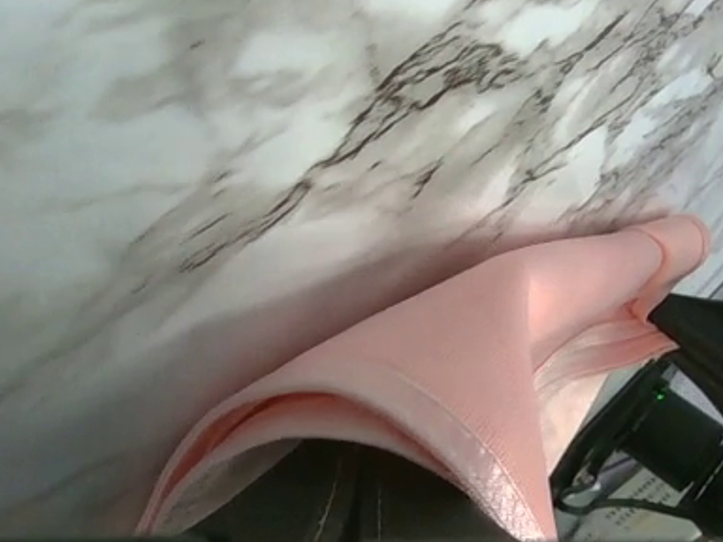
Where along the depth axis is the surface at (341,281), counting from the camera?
roughly 0.123 metres

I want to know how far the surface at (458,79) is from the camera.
roughly 0.115 metres

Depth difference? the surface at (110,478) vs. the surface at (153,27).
roughly 0.035 metres

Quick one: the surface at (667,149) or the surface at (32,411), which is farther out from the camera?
the surface at (667,149)

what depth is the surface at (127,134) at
roughly 0.075 metres

